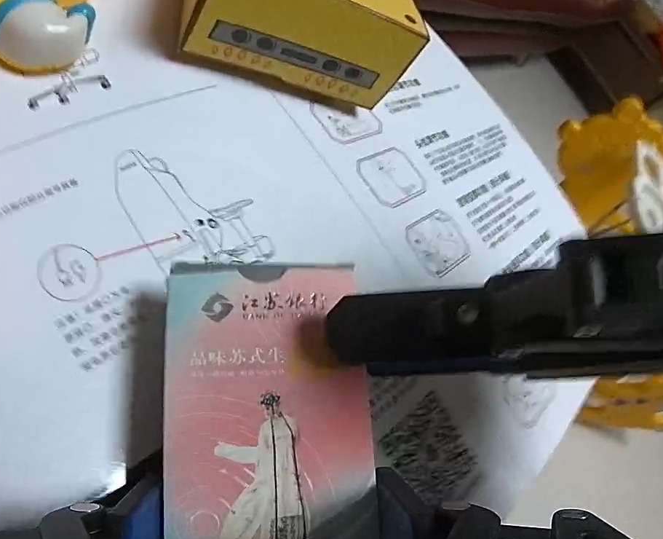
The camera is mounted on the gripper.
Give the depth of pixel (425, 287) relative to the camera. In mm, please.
Roughly 255 mm from the viewpoint.
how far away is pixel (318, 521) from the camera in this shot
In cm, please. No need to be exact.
Estimated at 12 cm.
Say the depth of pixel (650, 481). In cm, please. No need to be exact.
Looks like 117 cm.
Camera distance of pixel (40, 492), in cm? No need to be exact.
Roughly 13 cm from the viewpoint.
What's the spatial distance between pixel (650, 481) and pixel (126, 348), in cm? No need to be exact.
Roughly 145 cm.
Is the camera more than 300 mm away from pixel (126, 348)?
no
